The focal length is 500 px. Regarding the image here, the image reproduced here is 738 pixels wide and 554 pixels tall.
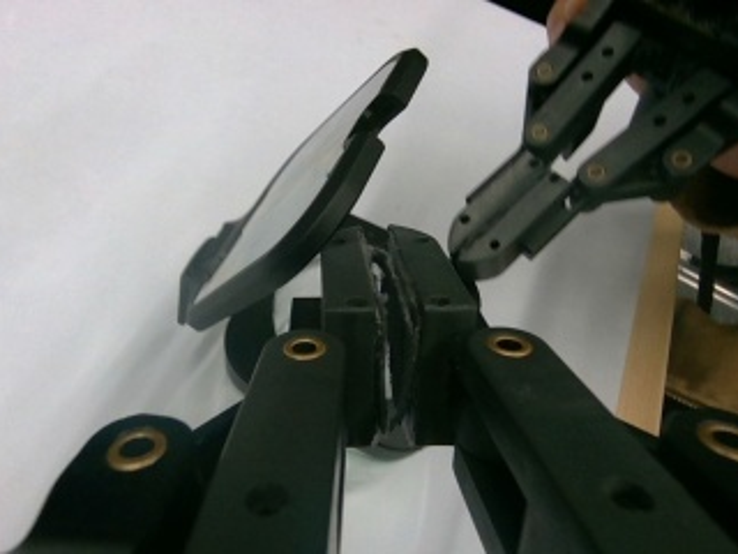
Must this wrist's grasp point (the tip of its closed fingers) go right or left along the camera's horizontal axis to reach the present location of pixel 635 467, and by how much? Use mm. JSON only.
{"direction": "right", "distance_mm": 25}

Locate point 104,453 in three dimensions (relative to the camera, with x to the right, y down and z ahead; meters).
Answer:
(-0.031, 0.021, 0.057)

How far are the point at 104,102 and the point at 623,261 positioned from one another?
0.333 meters

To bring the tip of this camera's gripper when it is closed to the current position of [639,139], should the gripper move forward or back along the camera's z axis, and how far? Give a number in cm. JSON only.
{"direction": "forward", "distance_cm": 4.2}

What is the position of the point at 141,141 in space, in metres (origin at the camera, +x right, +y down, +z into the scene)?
(-0.132, -0.078, 0.282)

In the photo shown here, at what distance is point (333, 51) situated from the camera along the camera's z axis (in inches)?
14.38

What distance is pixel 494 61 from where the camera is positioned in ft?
1.330

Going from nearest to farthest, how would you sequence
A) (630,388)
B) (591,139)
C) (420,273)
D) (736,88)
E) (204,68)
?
(420,273)
(736,88)
(630,388)
(204,68)
(591,139)

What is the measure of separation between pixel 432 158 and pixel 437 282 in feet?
0.833

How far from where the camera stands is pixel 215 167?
28.5 cm

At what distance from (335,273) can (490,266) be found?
7.5cm

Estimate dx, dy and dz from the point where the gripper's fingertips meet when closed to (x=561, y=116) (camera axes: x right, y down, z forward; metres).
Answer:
(0.057, -0.052, 0.049)

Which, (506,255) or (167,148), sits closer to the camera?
(506,255)

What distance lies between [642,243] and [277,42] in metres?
0.285

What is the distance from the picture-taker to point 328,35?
14.76 inches

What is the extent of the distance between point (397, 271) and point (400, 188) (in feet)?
0.713

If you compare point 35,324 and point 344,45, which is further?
point 344,45

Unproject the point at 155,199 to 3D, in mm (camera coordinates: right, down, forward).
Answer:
(-116, -42, 264)

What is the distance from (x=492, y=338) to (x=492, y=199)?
0.284 ft

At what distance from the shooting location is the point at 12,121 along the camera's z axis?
0.268 metres

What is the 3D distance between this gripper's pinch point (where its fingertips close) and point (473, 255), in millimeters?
51

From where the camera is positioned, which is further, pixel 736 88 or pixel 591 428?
pixel 736 88

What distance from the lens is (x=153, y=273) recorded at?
0.242m

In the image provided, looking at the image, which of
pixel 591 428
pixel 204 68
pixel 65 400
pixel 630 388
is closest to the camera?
pixel 591 428

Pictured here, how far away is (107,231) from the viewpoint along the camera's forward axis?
248 millimetres

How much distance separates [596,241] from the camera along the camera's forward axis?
325mm

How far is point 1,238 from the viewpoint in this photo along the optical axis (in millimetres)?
232
